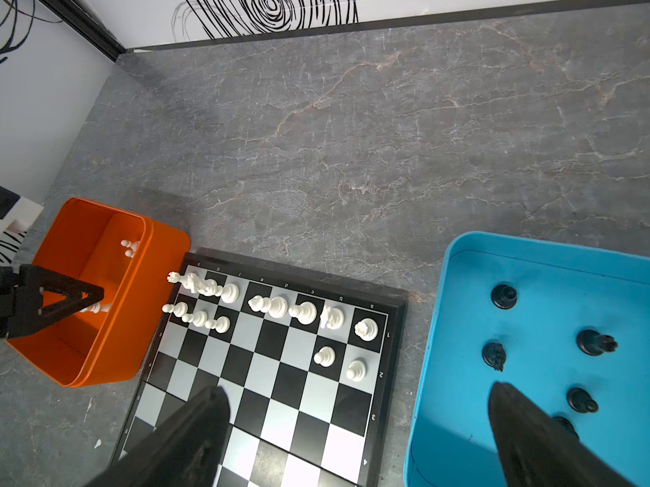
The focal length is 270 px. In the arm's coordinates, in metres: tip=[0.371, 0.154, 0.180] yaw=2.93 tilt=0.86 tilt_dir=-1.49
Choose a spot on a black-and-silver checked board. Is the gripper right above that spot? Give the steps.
Black-and-silver checked board: at (307, 418)
Where the gripper would land: (412, 365)
Error right in the image ≈ -0.092 m
Error up in the image ≈ -0.041 m
Image right, in the arm's axes = (cos(yaw), sin(yaw)) = (cos(2.93), sin(2.93)) = (-0.978, 0.210)
Image up, in the arm's axes = (-sin(yaw), cos(yaw)) = (-0.210, -0.978)
Move = error right * image right + error up * image up = -0.092 * (-0.978, 0.210) + (-0.041) * (-0.210, -0.978) = (0.099, 0.021) m
Goal = tip + move = (0.371, 0.154) + (0.099, 0.021) = (0.470, 0.175) m
Length of the move = sqrt(0.099^2 + 0.021^2) = 0.101 m
Lined up (within 0.02 m)? 0.101 >= 0.02, so no
